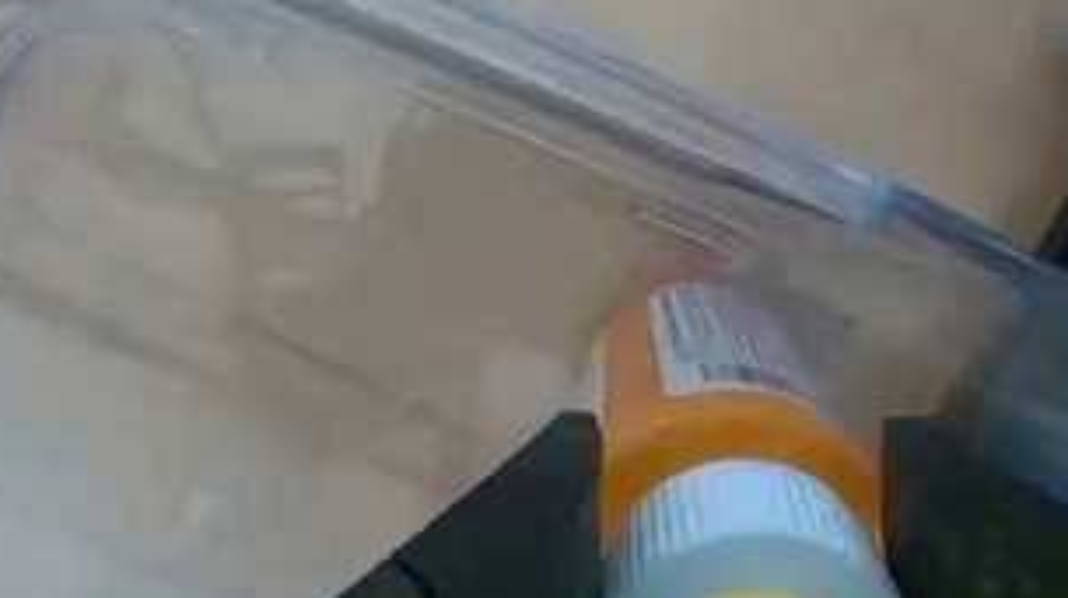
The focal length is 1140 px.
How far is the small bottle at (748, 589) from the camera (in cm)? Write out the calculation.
True span ≈ 2.2 cm
Edges: (611, 589), (894, 589)
Span in the image = 894 − 611 = 283 px
Depth = focal length × true span ÷ span in the image = 1140 × 2.2 ÷ 283 = 8.9 cm
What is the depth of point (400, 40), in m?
0.18
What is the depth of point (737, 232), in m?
0.19
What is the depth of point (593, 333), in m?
0.20
